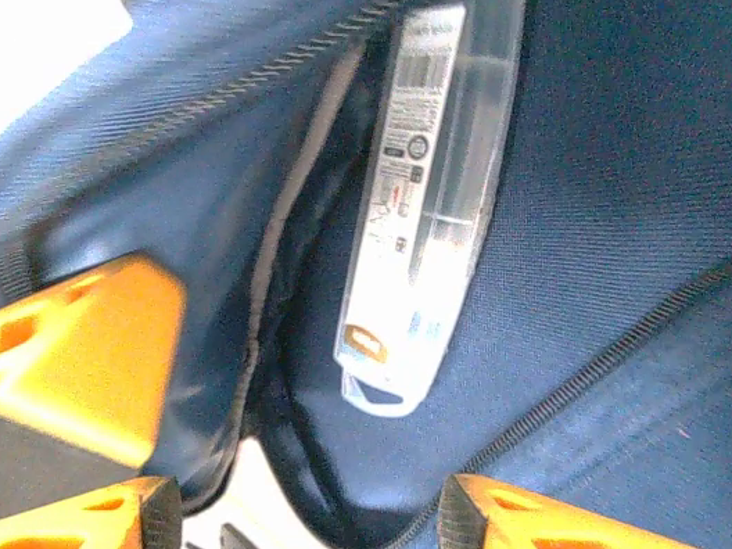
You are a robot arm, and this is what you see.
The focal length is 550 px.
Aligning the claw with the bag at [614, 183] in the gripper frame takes 0.072 meters to the right and 0.040 meters up.
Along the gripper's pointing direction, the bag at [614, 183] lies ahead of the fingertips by 0.061 meters.
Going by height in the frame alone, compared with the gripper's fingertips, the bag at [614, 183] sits higher.
